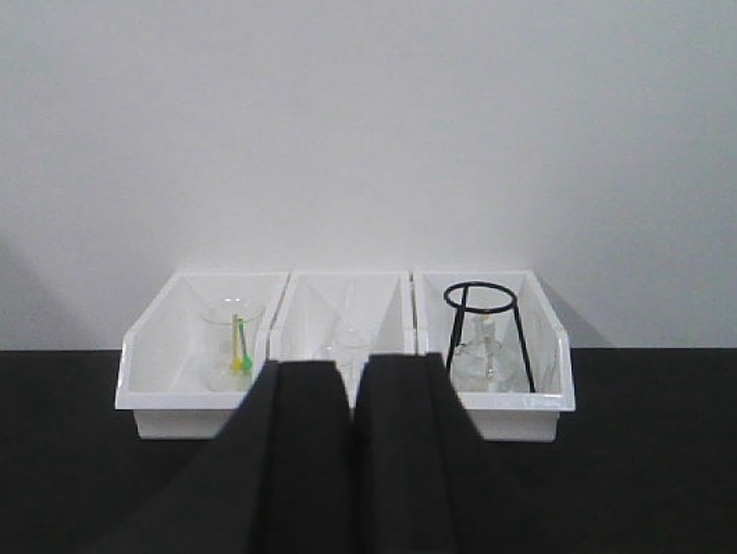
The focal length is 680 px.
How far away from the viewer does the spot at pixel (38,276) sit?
Close to 90.2 centimetres.
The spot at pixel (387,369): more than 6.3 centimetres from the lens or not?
yes
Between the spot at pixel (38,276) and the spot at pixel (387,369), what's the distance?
Looks like 90.9 centimetres.
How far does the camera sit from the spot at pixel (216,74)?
It's 79.8 centimetres away.
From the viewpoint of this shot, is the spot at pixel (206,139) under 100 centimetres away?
yes
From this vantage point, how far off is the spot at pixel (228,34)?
Close to 78.0 centimetres.
